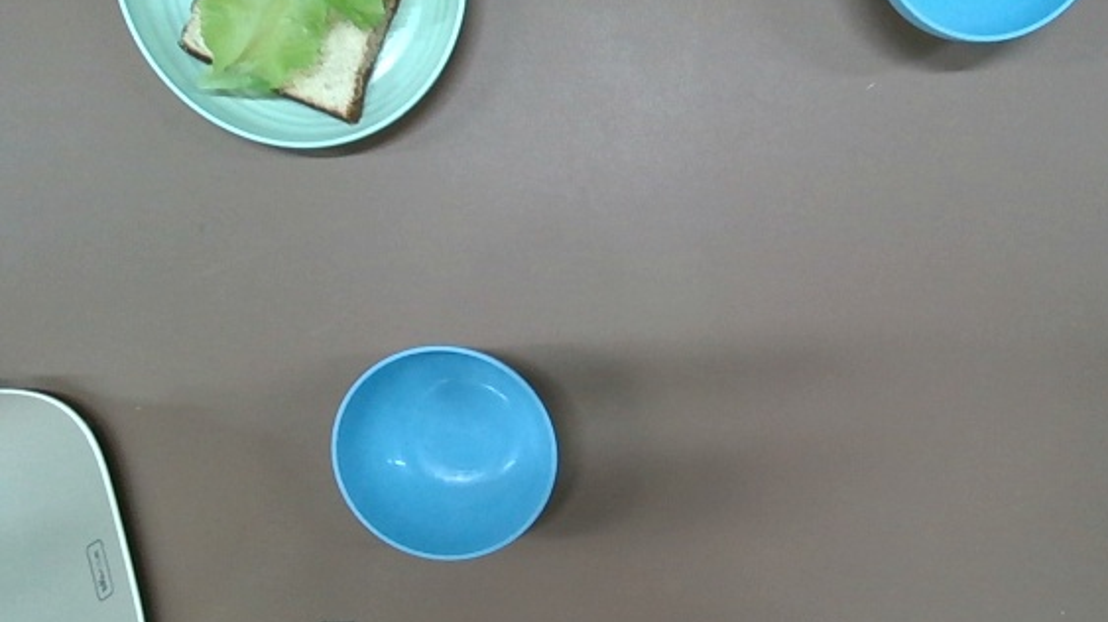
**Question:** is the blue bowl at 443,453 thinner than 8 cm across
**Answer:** no

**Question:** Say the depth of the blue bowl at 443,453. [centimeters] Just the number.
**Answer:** 50.0

